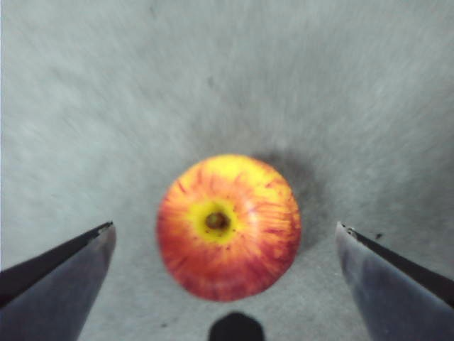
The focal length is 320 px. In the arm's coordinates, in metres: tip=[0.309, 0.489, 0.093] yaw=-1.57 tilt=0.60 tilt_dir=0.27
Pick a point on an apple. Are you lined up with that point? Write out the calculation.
Apple: at (228, 226)
Going straight down, the gripper lands at: (233, 231)
Error right in the picture ≈ -0.003 m
Error up in the picture ≈ 0.003 m
Picture right, in the arm's axes = (cos(yaw), sin(yaw)) = (cos(-1.57), sin(-1.57)) = (0.001, -1.000)
Picture up, in the arm's axes = (-sin(yaw), cos(yaw)) = (1.000, 0.001)
Move = error right × picture right + error up × picture up = -0.003 × (0.001, -1.000) + 0.003 × (1.000, 0.001) = (0.003, 0.003) m
Goal = tip + move = (0.309, 0.489) + (0.003, 0.003) = (0.312, 0.492) m
Distance to move = √(0.003² + 0.003²) = 0.004 m
Lined up (within 0.02 m)? 0.004 < 0.02, so yes
